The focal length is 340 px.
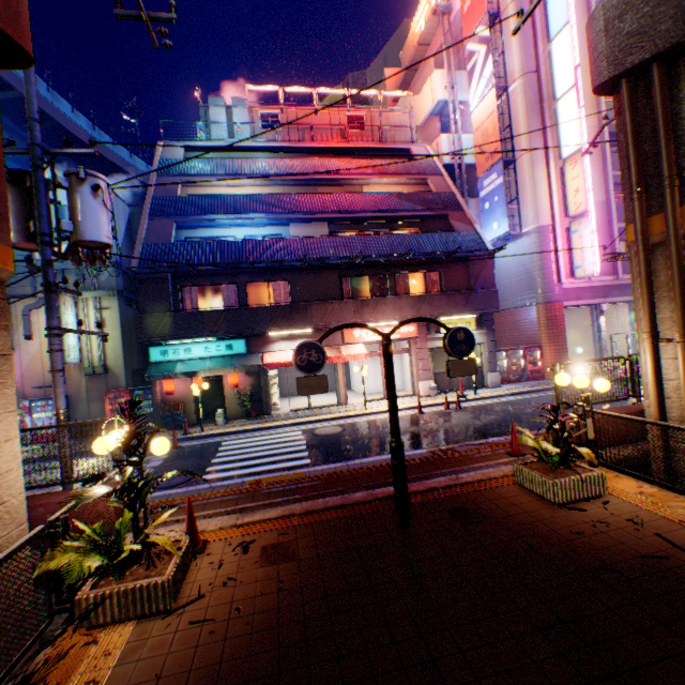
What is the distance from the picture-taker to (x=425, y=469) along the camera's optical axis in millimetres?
8461

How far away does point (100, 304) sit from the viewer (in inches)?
685

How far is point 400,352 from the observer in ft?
62.4

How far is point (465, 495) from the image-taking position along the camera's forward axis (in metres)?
6.55

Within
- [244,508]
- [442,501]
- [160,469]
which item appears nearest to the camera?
[442,501]

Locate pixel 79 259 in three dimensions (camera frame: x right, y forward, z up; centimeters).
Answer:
(-686, 894, 216)

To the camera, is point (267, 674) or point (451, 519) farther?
point (451, 519)

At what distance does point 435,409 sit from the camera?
1614cm

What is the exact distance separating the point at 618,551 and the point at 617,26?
880cm

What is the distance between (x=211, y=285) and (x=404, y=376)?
1239 centimetres

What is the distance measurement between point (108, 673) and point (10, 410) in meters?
3.53

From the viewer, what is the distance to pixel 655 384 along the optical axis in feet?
21.1

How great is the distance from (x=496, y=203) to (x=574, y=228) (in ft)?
15.6

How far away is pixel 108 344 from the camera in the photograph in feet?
57.5

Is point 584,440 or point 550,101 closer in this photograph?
point 584,440

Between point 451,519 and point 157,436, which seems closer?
point 451,519

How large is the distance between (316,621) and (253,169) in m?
22.1

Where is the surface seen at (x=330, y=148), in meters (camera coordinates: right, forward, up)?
(-0.83, 23.20, 13.16)

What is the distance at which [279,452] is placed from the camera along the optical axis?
11758mm

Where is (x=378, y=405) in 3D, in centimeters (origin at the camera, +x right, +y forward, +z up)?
(183, 1745, -319)

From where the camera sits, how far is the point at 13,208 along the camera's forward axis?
739 cm

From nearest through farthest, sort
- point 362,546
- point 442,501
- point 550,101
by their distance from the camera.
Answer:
1. point 362,546
2. point 442,501
3. point 550,101

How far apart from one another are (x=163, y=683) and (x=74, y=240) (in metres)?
8.25
